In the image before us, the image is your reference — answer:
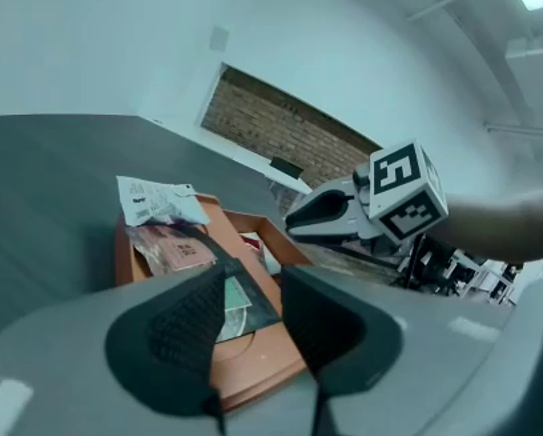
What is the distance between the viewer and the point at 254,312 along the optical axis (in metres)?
0.158

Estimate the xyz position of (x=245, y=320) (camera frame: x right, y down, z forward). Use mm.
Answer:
(-18, 76, 146)

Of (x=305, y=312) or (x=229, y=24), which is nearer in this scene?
(x=305, y=312)

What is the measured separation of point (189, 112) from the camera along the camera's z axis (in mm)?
1424

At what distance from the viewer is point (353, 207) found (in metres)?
0.238

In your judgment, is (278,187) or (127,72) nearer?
(127,72)

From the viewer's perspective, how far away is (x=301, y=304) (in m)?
0.105

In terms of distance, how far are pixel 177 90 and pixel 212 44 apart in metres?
0.519

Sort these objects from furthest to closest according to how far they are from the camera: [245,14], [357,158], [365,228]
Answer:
[357,158] → [245,14] → [365,228]

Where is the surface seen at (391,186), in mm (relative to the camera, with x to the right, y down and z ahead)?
(116, -26, 180)

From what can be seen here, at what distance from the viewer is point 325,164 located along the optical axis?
1.985 metres

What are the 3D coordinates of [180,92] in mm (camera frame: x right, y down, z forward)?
(-663, -891, 1176)

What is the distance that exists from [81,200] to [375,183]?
381mm

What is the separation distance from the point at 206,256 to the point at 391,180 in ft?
0.619

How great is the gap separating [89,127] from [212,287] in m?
0.655

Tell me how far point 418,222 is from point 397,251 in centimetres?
5.9

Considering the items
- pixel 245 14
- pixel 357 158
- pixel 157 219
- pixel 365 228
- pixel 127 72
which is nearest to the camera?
pixel 157 219

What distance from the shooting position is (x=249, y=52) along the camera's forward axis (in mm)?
1298

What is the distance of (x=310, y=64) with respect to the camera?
140.7 cm

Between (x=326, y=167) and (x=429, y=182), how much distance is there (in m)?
1.959

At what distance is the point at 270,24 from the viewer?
1.198 metres

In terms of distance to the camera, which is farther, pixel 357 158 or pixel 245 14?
pixel 357 158

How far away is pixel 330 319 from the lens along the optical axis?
0.084 metres
